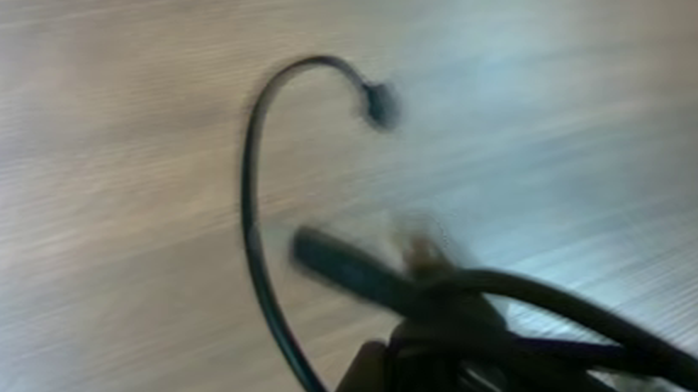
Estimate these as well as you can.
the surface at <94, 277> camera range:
10 in.
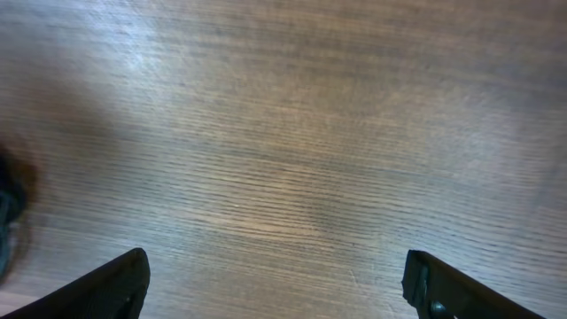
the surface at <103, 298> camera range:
3 in.
